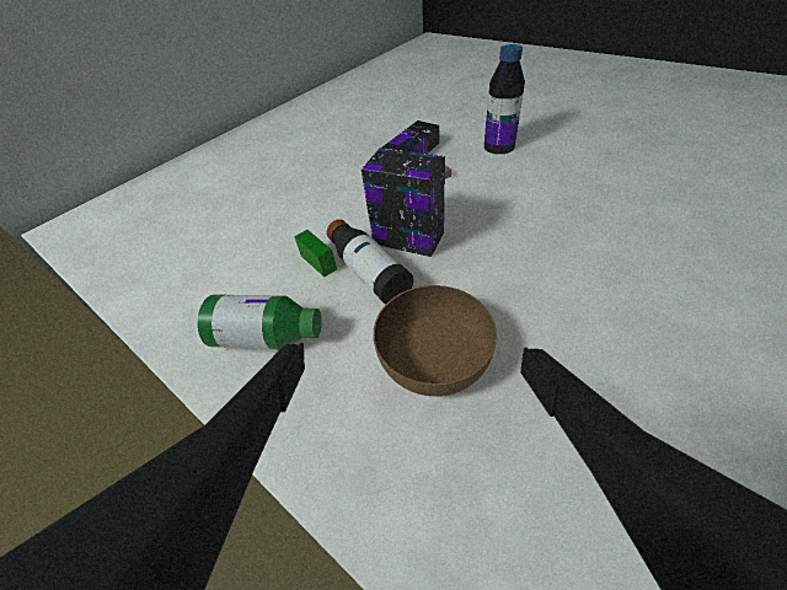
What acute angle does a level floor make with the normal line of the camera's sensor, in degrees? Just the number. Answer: 48
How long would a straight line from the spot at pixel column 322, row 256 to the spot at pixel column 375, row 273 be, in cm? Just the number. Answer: 7.7
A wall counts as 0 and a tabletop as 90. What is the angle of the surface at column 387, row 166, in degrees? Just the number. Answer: 88
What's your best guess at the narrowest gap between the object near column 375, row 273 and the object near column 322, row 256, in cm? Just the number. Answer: 0.6
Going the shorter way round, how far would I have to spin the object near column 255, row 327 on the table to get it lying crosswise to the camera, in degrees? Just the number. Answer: 6
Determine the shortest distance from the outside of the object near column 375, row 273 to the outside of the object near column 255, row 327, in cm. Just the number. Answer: 6.1
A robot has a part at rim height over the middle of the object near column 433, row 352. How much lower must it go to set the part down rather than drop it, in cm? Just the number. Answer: 3.7
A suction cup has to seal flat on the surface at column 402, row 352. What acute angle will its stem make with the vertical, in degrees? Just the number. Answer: 0
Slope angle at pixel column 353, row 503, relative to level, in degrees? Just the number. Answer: 0
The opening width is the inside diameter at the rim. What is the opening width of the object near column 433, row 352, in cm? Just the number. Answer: 10.9
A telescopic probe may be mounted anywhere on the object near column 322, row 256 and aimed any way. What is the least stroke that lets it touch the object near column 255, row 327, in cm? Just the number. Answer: 6.4
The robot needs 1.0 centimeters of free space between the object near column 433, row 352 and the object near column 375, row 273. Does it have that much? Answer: yes
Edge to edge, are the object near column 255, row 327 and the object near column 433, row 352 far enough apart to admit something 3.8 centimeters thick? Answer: yes
